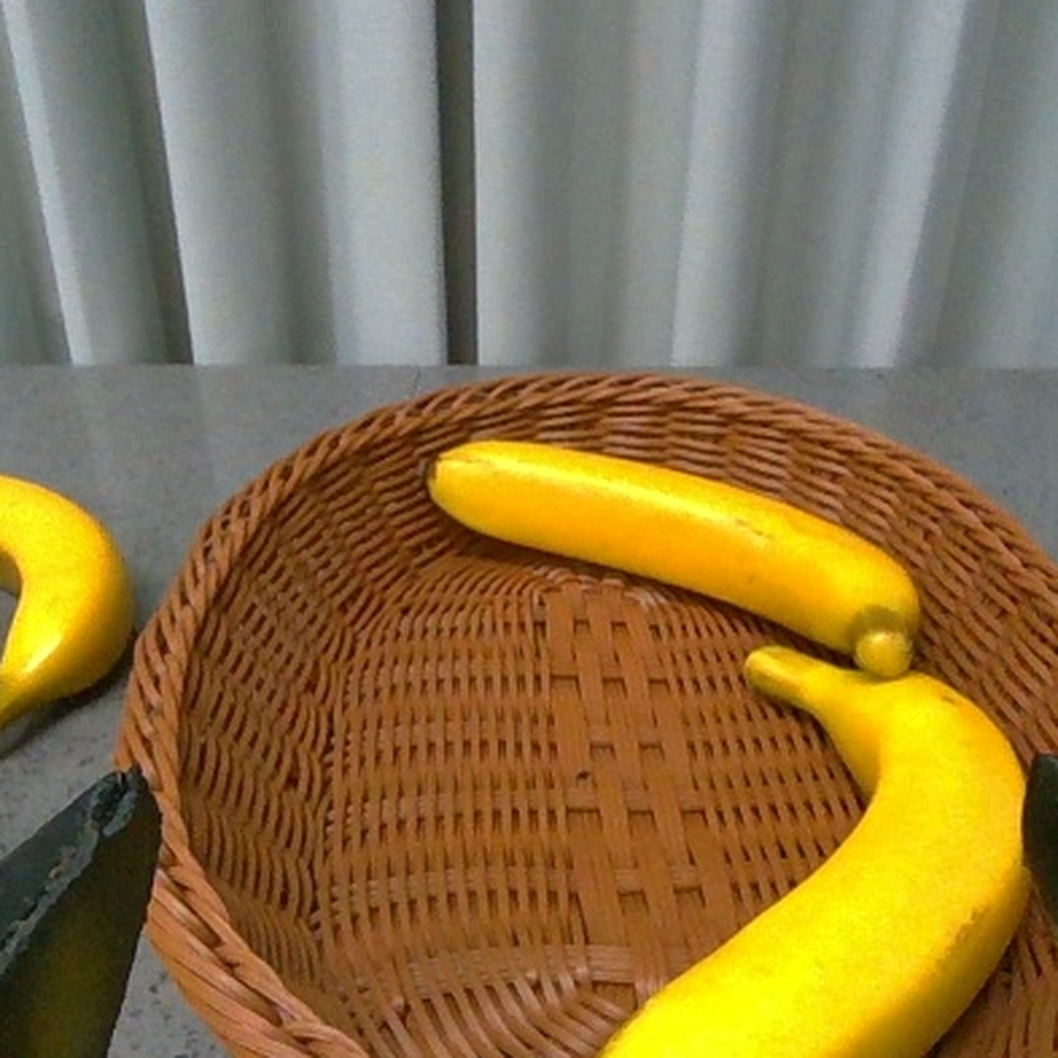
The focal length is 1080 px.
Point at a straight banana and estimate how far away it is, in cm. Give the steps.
Pixel: (671, 539)
Opposite edges: (450, 451), (921, 621)
Size in pixels = sqrt((921 - 450)^2 + (621 - 451)^2) = 501 px
Real size: about 17.6 cm
Depth = focal length * real size / size in pixels = 1080 * 17.6 / 501 = 37.9 cm
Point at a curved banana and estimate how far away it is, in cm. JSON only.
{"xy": [846, 970], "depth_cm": 21.6}
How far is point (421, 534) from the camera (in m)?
0.417
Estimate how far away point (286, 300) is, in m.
0.668
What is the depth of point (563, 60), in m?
0.578
